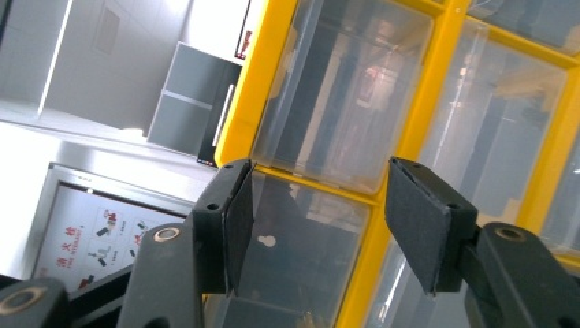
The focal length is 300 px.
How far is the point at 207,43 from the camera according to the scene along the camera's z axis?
3.27m

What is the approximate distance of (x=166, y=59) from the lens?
3.05m

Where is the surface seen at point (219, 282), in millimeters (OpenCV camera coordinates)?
(-18, 31, 78)

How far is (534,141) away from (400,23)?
11.6 cm

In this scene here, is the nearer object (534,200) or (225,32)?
(534,200)

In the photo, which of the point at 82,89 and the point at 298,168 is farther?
the point at 82,89

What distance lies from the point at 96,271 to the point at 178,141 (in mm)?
761

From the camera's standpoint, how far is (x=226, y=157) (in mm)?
164

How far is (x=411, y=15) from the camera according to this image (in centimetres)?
17.4

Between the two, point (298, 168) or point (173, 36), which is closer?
point (298, 168)

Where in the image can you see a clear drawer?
(342, 96)

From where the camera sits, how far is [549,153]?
18.6cm

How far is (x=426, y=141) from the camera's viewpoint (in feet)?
0.58

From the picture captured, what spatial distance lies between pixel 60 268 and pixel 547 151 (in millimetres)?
1579

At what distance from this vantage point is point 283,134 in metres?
0.17

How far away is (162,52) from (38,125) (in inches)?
73.46

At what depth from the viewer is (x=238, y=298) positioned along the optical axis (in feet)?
0.59

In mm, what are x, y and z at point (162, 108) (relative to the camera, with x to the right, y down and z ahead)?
(-726, -314, 1687)
